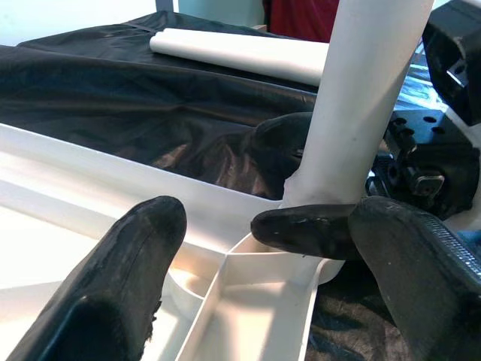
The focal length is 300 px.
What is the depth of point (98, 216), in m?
0.171
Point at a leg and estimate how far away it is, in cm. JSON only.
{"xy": [360, 113], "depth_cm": 12.8}
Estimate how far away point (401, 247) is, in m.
0.074
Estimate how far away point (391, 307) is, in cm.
7.7
